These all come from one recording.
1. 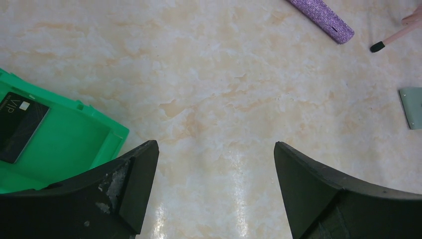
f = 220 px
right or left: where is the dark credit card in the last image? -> Left.
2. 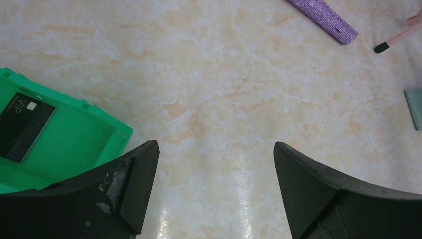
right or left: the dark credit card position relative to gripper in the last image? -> Left.
